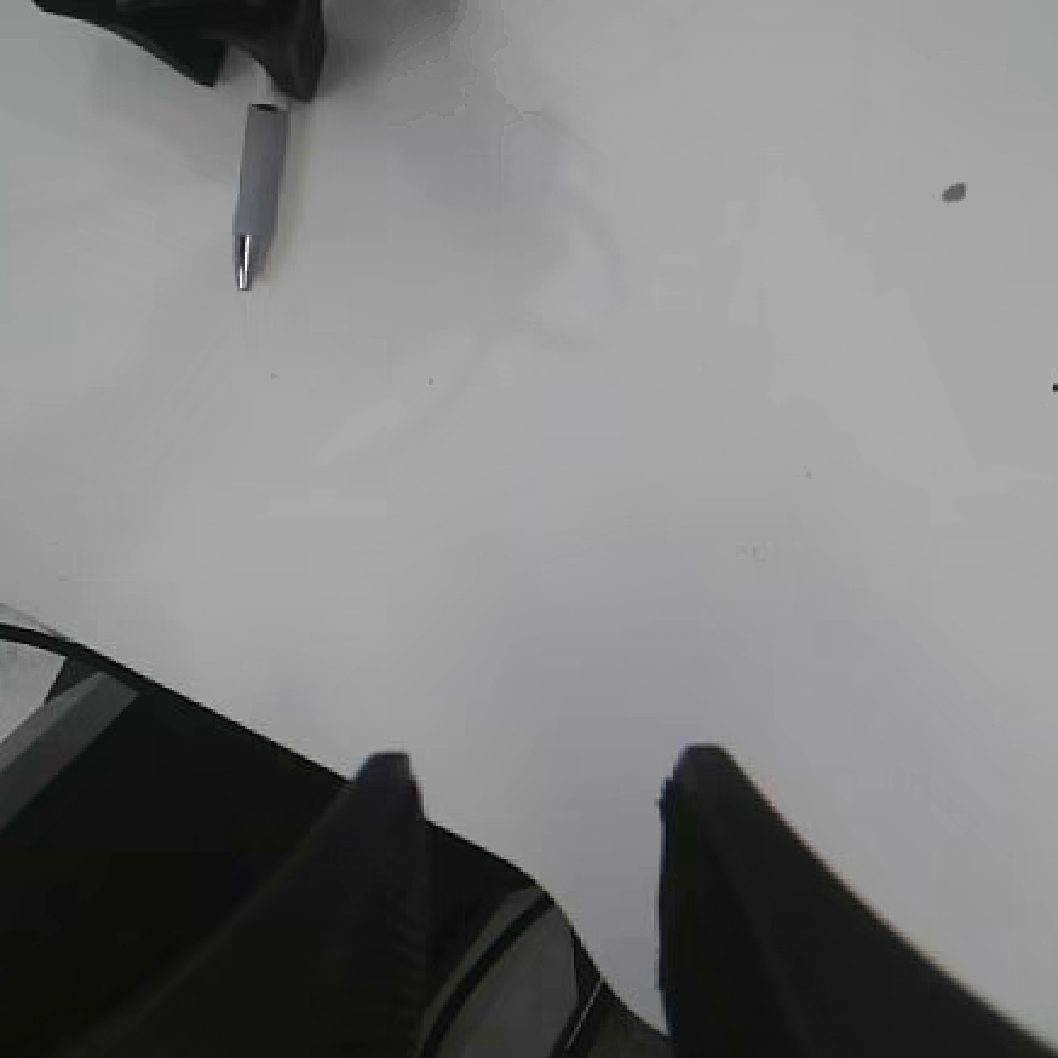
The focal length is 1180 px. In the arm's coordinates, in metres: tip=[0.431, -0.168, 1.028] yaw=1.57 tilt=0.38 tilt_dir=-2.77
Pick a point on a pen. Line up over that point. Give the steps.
Pen: at (269, 110)
Going straight down, the gripper lands at: (635, 558)
Offset right in the picture ≈ -0.113 m
Offset up in the picture ≈ 0.137 m
Picture right, in the arm's axes = (cos(yaw), sin(yaw)) = (cos(1.57), sin(1.57)) = (0.001, 1.000)
Picture up, in the arm's axes = (-sin(yaw), cos(yaw)) = (-1.000, 0.001)
Move = offset right · picture right + offset up · picture up = -0.113 · (0.001, 1.000) + 0.137 · (-1.000, 0.001) = (-0.137, -0.113) m
Target = tip + move = (0.431, -0.168) + (-0.137, -0.113) = (0.294, -0.281) m
Length of the move = √((-0.137)² + (-0.113)²) = 0.178 m
Already lined up (within 0.02 m)? 0.178 ≥ 0.02, so no
